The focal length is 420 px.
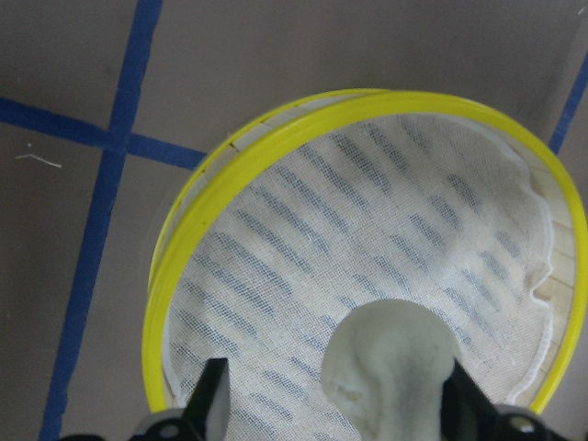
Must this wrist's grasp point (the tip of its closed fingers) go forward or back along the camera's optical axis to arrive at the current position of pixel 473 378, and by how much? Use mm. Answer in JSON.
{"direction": "back", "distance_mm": 24}

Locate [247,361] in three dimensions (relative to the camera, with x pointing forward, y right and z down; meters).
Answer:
(0.214, -0.025, 0.072)

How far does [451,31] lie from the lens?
0.23 metres

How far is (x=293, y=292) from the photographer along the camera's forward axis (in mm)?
212

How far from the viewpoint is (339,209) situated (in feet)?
0.68

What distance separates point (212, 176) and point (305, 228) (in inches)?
2.37

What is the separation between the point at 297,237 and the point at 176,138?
0.07 meters

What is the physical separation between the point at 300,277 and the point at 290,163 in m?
0.06

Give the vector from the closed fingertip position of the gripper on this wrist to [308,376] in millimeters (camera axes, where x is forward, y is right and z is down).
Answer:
(67, -6, 25)

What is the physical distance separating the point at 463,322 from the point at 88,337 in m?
0.21

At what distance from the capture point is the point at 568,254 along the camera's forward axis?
228 millimetres

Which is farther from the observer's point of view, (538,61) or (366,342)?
(538,61)

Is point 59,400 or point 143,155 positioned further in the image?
point 59,400

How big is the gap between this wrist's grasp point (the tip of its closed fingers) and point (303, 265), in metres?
0.06

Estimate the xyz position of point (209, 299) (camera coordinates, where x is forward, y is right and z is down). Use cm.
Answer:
(19.9, -4.1, 3.7)

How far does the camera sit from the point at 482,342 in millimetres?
254

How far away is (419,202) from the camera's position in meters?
0.22

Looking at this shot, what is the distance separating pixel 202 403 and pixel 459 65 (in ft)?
0.69

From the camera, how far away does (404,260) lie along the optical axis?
0.23 meters

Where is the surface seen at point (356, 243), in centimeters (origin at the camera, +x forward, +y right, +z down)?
(21.5, 2.9, 1.2)

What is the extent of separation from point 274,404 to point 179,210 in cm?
11.4

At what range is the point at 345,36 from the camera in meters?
0.21

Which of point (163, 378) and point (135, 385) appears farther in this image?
point (135, 385)

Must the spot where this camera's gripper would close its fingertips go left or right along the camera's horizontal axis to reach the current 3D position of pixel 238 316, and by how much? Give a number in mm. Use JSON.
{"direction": "left", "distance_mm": 41}

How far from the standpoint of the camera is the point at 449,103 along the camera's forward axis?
0.586 ft

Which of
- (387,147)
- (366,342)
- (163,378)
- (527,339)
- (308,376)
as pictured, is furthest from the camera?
(527,339)

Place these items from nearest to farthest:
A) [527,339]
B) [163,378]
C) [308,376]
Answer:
[163,378], [308,376], [527,339]
